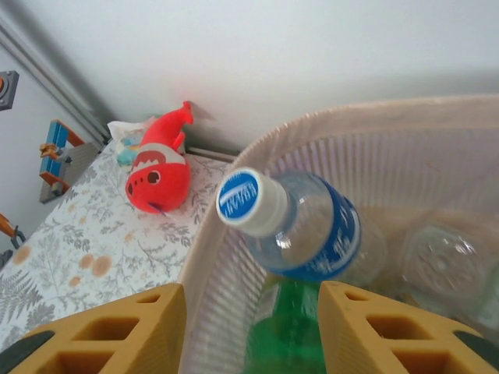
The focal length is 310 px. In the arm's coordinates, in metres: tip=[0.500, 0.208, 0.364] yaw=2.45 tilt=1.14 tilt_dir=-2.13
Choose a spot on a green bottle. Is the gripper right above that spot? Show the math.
Green bottle: pixel (284, 335)
Spot straight below the gripper: (305, 356)
Gap right in the picture ≈ -0.011 m
Gap up in the picture ≈ 0.012 m
Picture right, in the arm's axes = (cos(yaw), sin(yaw)) = (cos(2.45), sin(2.45)) = (-0.770, 0.638)
Picture up, in the arm's axes = (-sin(yaw), cos(yaw)) = (-0.638, -0.770)
Move = gap right × picture right + gap up × picture up = -0.011 × (-0.770, 0.638) + 0.012 × (-0.638, -0.770) = (0.001, -0.016) m
New position = tip + move = (0.500, 0.208) + (0.001, -0.016) = (0.501, 0.192) m
Distance to move = √(0.001² + (-0.016)²) = 0.016 m
Lined up (within 0.02 m)? 0.016 < 0.02, so yes
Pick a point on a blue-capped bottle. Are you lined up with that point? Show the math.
Blue-capped bottle: pixel (296, 226)
Spot straight below the gripper: (305, 356)
Gap right in the picture ≈ 0.010 m (measured parallel to the ground, though from here the point appears left of the landing spot)
Gap up in the picture ≈ 0.051 m
Picture right, in the arm's axes = (cos(yaw), sin(yaw)) = (cos(2.45), sin(2.45)) = (-0.770, 0.638)
Picture up, in the arm's axes = (-sin(yaw), cos(yaw)) = (-0.638, -0.770)
Move = gap right × picture right + gap up × picture up = 0.010 × (-0.770, 0.638) + 0.051 × (-0.638, -0.770) = (-0.040, -0.033) m
New position = tip + move = (0.500, 0.208) + (-0.040, -0.033) = (0.460, 0.175) m
Distance to move = √((-0.040)² + (-0.033)²) = 0.052 m
Lined up (within 0.02 m)? 0.052 ≥ 0.02, so no
